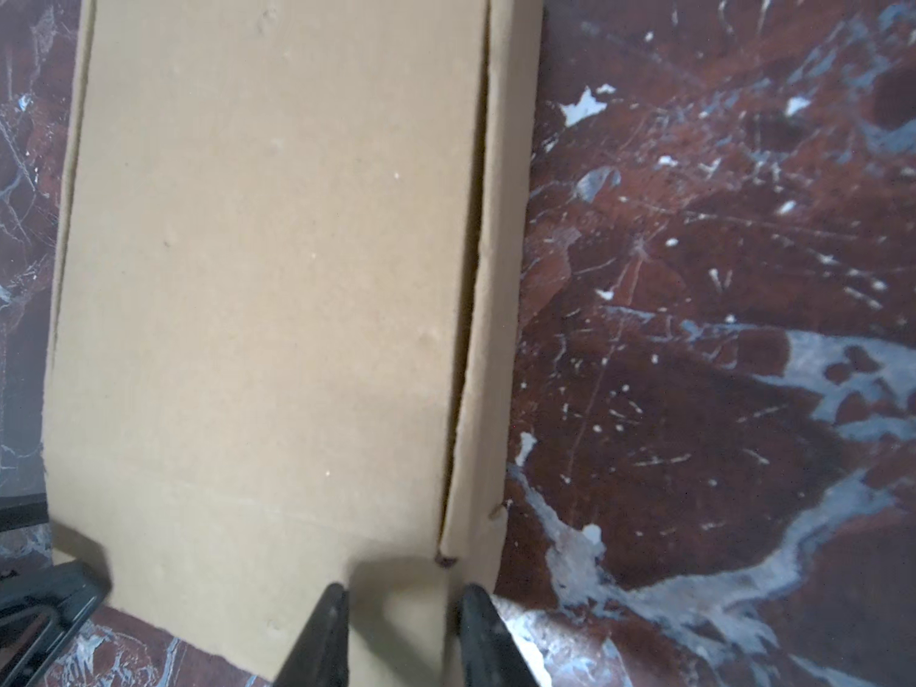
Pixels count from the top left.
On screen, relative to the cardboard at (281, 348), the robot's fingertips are lower.
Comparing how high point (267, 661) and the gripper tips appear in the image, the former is lower.
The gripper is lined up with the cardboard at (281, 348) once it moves 28 millimeters to the left and 44 millimeters up.
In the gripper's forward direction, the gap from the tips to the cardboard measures 35 millimeters.
